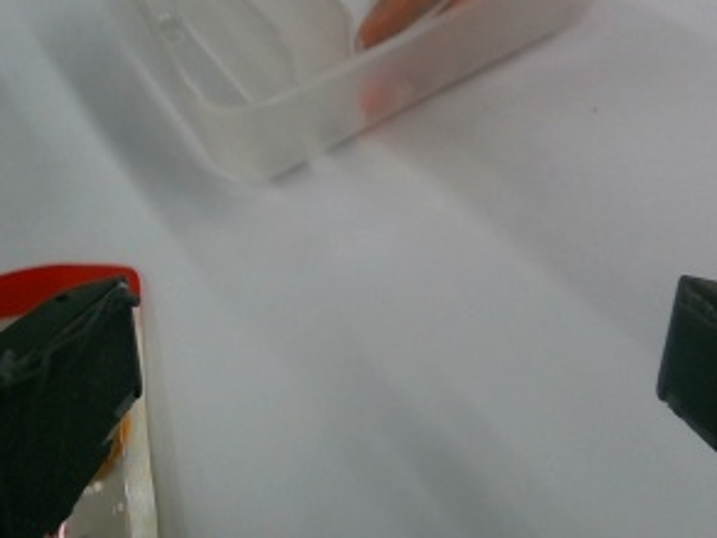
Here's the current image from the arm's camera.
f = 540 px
Could you estimate how far the tub at (322, 79) is from the camera? Round it.
Roughly 18 centimetres.
Could you estimate how far the point at (475, 131) is from the camera? Round it.
Roughly 24 centimetres.
Could you estimate how far the point at (173, 47) is from the camera? Round it.
Roughly 26 centimetres.
Could you estimate how far the point at (197, 141) is from the camera? Round it.
Roughly 23 centimetres.
Could you estimate how far the point at (263, 131) is from the camera? Round it.
Roughly 19 centimetres.
Could you estimate how far the point at (182, 151) is from the camera? Round it.
Roughly 23 centimetres.
